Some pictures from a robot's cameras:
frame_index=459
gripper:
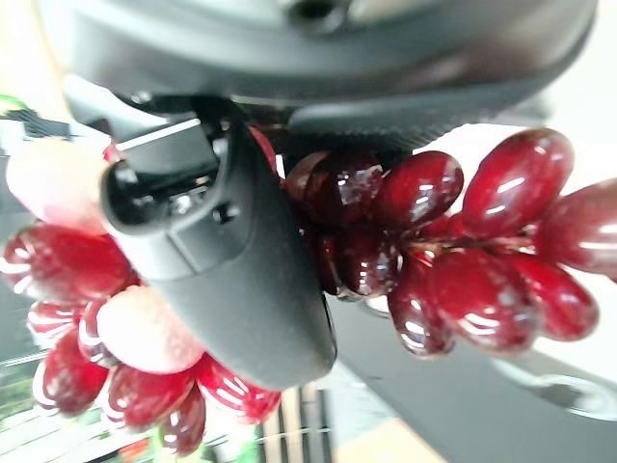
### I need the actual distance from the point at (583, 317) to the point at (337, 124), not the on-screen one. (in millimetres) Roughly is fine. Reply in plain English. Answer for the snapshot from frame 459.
The segment joining the point at (583, 317) and the point at (337, 124) has a length of 83 mm.

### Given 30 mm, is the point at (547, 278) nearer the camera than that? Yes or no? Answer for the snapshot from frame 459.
no

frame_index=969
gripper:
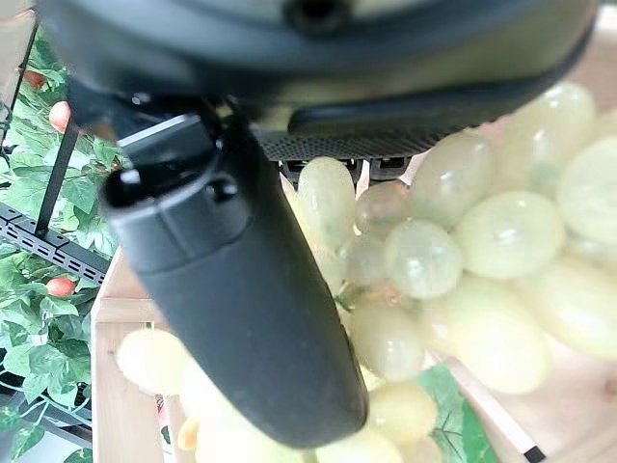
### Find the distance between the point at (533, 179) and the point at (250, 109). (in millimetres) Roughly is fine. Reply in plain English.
Measured in 3D, the distance from the point at (533, 179) to the point at (250, 109) is 96 mm.

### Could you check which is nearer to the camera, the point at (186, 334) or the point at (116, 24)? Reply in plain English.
For the point at (186, 334) versus the point at (116, 24), closer to the camera is the point at (116, 24).

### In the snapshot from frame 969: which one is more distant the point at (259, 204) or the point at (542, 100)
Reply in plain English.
Of the two, the point at (259, 204) and the point at (542, 100), the farther is the point at (542, 100).

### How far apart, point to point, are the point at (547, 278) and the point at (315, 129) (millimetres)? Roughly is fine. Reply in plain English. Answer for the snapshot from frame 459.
distance from the point at (547, 278) to the point at (315, 129) is roughly 75 mm

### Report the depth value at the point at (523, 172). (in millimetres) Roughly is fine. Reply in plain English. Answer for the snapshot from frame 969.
The point at (523, 172) has a depth from the camera of 97 mm.

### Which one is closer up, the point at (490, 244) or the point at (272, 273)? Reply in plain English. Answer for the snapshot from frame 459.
Of the point at (490, 244) and the point at (272, 273), the camera is closer to the point at (272, 273).

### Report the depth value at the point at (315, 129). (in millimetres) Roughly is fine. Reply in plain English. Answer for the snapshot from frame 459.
Measured from the camera, the point at (315, 129) is 68 mm away.

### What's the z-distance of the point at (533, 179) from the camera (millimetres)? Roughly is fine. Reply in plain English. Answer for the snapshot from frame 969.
By my estimate, the point at (533, 179) is 96 mm from the camera.

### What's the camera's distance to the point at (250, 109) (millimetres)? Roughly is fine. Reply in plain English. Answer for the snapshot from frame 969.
Seen from the camera, the point at (250, 109) lies at a depth of 54 mm.

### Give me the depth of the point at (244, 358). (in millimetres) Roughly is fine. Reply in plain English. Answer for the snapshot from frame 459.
Measured from the camera, the point at (244, 358) is 70 mm away.

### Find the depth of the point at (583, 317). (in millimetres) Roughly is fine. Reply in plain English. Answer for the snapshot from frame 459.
The point at (583, 317) sits 76 mm from the camera.

